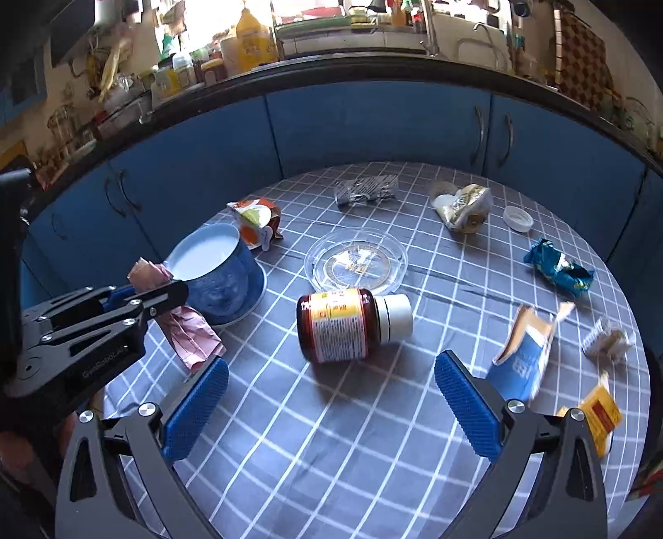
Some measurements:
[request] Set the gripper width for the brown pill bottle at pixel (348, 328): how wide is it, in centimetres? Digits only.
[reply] 4.4
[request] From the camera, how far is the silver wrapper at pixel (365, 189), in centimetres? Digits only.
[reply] 27.4
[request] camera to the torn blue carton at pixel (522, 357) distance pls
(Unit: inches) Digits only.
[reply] 5.0
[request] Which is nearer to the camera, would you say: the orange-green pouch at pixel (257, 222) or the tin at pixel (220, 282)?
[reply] tin
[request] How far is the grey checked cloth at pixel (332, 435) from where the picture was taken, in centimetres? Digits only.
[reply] 13.4
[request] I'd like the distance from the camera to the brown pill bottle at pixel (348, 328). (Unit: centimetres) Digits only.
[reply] 14.1
